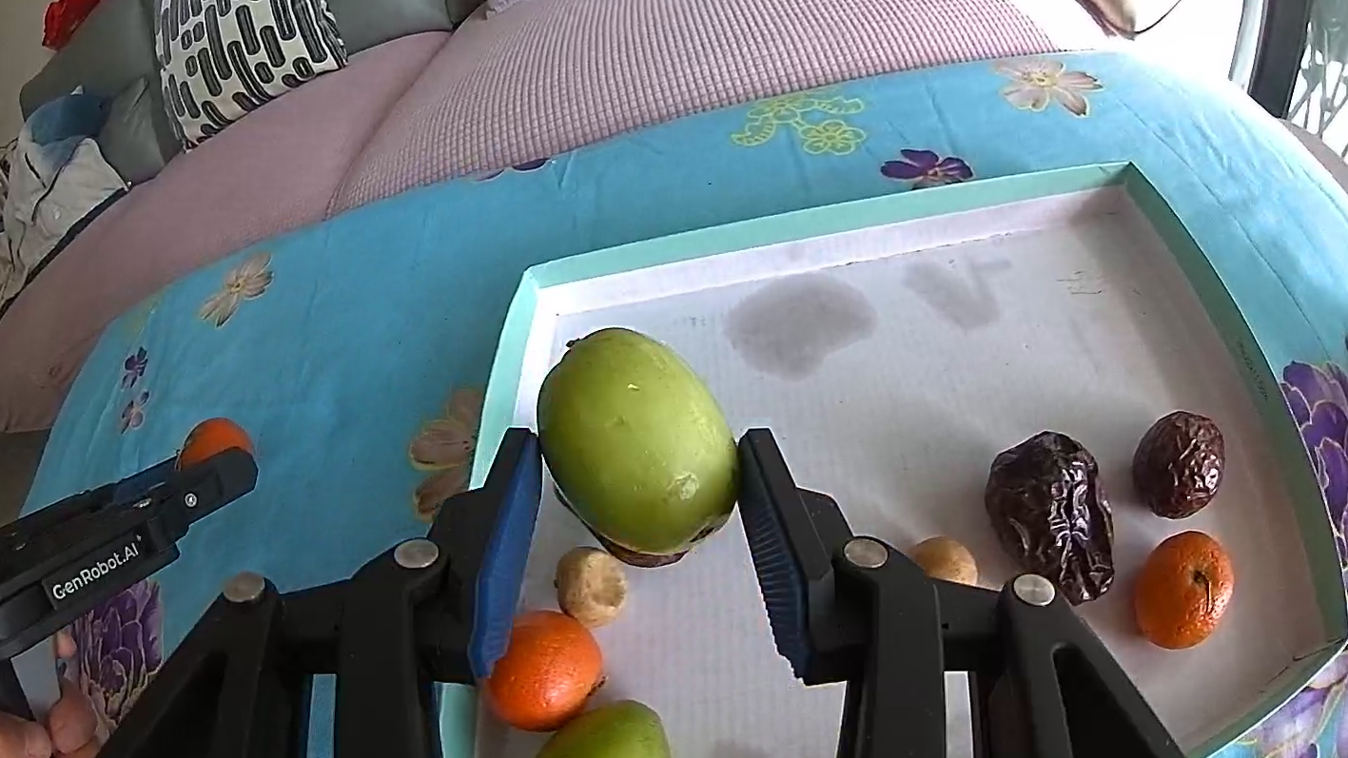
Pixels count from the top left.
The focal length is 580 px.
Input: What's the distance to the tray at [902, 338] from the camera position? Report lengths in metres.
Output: ~0.211 m
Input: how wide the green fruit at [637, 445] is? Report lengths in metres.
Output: ~0.035 m
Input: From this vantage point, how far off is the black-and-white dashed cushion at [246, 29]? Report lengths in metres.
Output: ~0.708 m
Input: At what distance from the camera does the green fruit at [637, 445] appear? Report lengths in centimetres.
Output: ~10.7 cm
